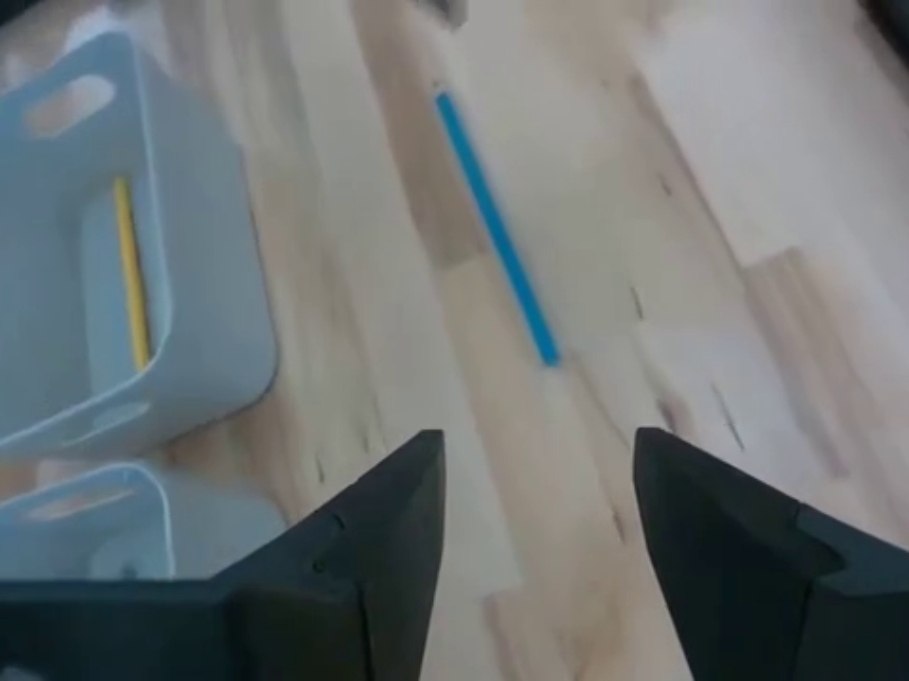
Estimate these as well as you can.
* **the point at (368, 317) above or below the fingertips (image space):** above
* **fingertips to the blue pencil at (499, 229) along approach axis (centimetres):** 20.2
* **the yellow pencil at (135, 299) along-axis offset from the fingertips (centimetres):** 24.3
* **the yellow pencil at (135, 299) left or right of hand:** left
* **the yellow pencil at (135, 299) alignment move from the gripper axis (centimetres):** left 21.2, down 4.4
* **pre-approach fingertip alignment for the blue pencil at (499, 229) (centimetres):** left 0.2, up 0.3
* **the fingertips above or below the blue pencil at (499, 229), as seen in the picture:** below
